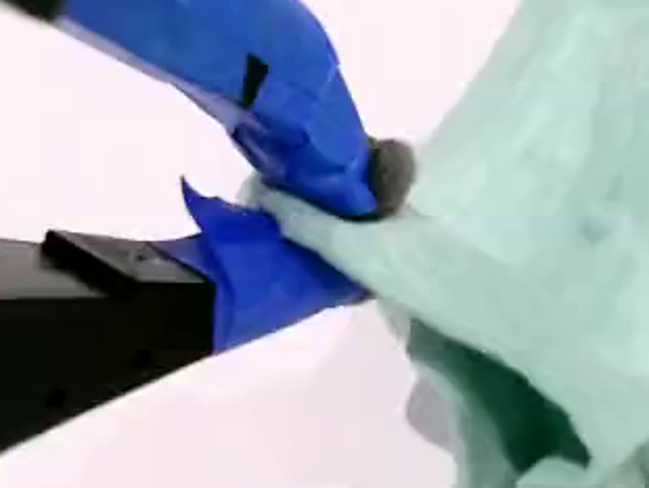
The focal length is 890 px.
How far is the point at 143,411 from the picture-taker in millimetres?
260

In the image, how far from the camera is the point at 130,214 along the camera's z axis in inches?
12.47

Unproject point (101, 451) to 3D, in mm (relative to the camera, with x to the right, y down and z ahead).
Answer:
(-60, 64, 262)

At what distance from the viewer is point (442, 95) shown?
248mm

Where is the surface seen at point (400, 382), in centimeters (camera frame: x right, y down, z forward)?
(1.8, 3.5, 20.6)

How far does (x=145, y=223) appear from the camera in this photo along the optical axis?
0.308 meters

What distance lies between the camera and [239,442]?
23.0 centimetres

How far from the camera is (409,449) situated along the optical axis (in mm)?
196

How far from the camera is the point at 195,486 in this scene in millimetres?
232

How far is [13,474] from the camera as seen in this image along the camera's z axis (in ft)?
0.924

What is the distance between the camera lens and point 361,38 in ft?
0.948
